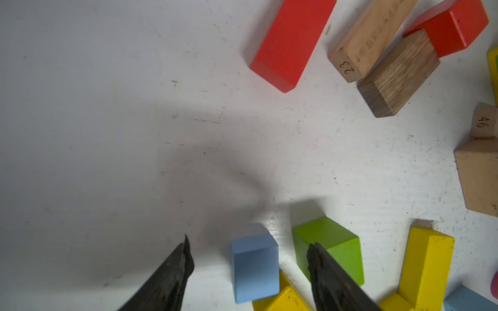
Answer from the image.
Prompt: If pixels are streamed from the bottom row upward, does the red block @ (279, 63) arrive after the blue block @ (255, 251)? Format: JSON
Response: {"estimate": "yes"}

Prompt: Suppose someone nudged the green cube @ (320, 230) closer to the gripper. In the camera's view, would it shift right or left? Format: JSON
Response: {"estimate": "left"}

